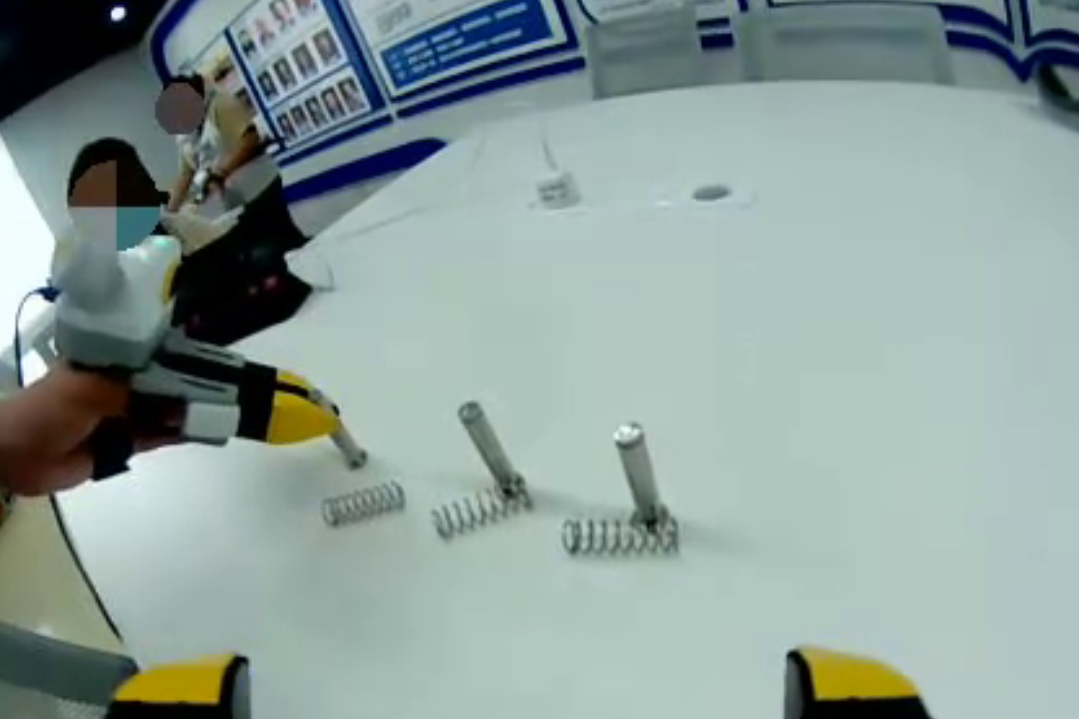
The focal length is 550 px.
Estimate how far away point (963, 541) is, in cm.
16.7
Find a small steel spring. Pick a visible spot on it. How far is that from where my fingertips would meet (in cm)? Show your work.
Where the fingertips would meet: pixel (535, 654), depth ~ 12.5 cm
Small steel spring: pixel (485, 508), depth ~ 28.1 cm
Forward = object depth - fingertip depth = 28.1 - 12.5 = 15.6 cm
Right of the fingertips ~ -2.2 cm
Down from the fingertips ~ -0.8 cm
Total distance = sqrt(forward**2 + right**2 + down**2) = sqrt(15.6**2 + (-2.2)**2 + (-0.8)**2) = 15.8 cm
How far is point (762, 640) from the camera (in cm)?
17.9
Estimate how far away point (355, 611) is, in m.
0.256
